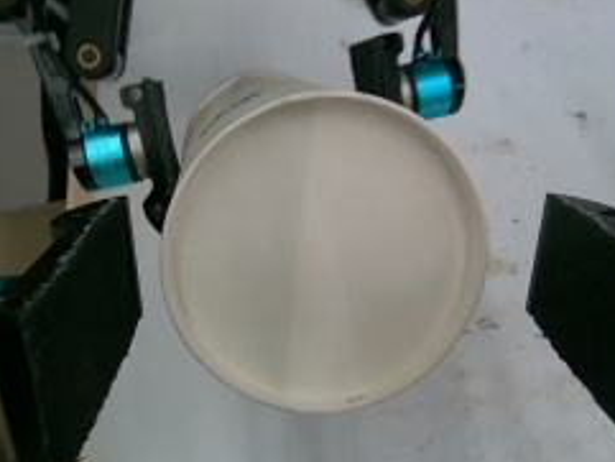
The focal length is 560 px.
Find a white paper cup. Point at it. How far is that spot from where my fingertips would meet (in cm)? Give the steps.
Where the fingertips would meet: pixel (334, 292), depth ~ 11.2 cm
White paper cup: pixel (325, 253), depth ~ 9.4 cm
Ahead = object depth - fingertip depth = 9.4 - 11.2 = -1.8 cm
Right of the fingertips ~ -0.3 cm
Down from the fingertips ~ -0.8 cm
Distance = sqrt(ahead**2 + right**2 + down**2) = sqrt((-1.8)**2 + (-0.3)**2 + (-0.8)**2) = 2.0 cm
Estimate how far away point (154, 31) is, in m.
0.34
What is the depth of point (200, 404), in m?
0.21
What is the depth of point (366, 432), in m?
0.21
